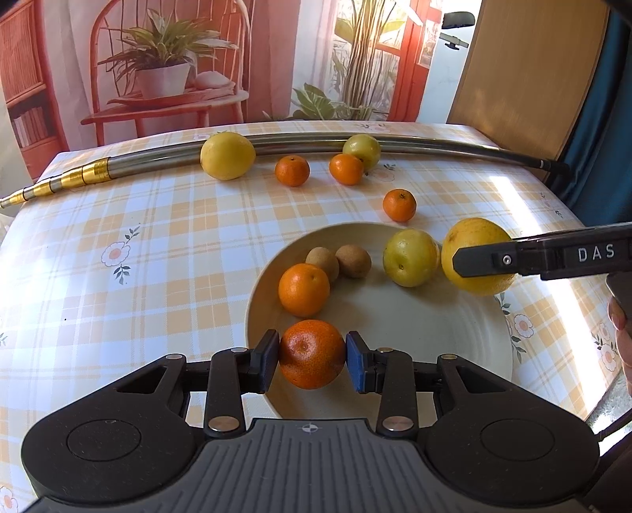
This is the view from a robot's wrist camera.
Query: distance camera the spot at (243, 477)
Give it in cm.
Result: 4.3
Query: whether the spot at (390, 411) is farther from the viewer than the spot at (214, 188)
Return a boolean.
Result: false
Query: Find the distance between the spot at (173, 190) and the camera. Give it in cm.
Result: 30.0
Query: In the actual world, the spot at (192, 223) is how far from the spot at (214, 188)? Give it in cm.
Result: 5.8
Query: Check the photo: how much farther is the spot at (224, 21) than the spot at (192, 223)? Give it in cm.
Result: 21.3
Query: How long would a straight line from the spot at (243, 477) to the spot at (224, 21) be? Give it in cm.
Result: 76.7
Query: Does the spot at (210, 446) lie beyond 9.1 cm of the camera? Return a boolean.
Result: false
